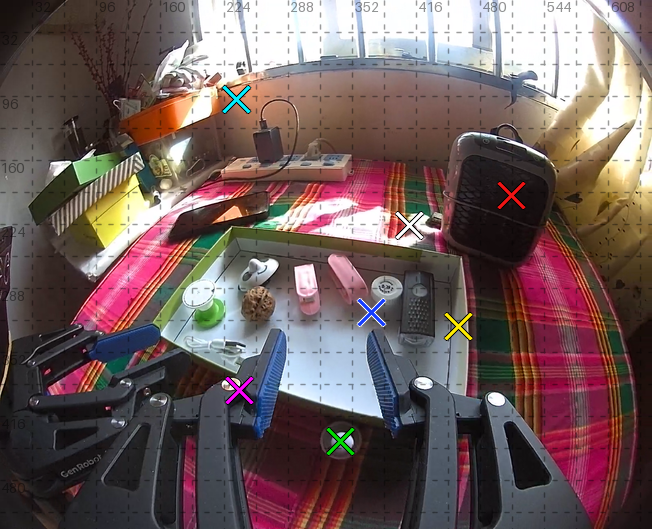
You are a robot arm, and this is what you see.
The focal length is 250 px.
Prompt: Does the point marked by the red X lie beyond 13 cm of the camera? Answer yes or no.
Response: yes

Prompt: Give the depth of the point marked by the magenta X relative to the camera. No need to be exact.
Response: 8 cm

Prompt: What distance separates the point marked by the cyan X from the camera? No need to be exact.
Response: 50 cm

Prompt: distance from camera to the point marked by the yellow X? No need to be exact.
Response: 17 cm

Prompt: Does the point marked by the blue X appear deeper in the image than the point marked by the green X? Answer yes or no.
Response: yes

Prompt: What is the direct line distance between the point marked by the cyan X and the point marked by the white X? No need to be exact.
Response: 54 cm

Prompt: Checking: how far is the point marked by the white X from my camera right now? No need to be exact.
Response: 29 cm

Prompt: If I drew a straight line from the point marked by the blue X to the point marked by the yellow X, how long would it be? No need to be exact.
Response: 8 cm

